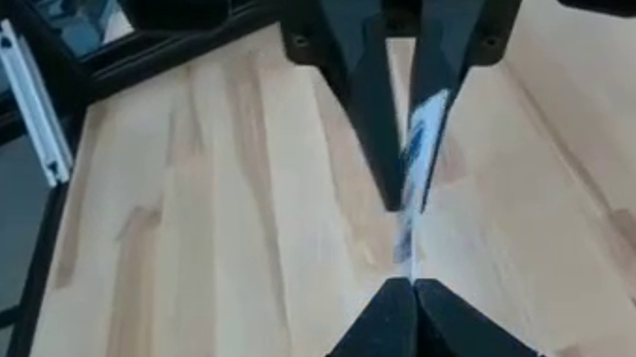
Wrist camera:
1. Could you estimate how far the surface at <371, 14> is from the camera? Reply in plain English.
The camera's distance to the surface at <371, 14> comes out to 16.6 cm.
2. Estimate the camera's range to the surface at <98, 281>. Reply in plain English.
In this image, the depth of the surface at <98, 281> is roughly 44.2 cm.
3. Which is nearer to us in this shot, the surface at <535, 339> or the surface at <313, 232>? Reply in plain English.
Between the surface at <535, 339> and the surface at <313, 232>, the one that comes first in depth is the surface at <535, 339>.
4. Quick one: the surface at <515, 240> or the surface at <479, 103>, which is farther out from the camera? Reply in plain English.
Of the surface at <479, 103> and the surface at <515, 240>, the camera is farther from the surface at <479, 103>.
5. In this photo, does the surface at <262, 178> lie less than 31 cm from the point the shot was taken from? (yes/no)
no
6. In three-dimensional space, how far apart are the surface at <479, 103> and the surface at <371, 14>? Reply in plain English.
A straight line from the surface at <479, 103> to the surface at <371, 14> would be 26.1 cm long.
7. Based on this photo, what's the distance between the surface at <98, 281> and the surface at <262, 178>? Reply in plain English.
The surface at <262, 178> lies at a distance from the surface at <98, 281> of about 13.7 cm.
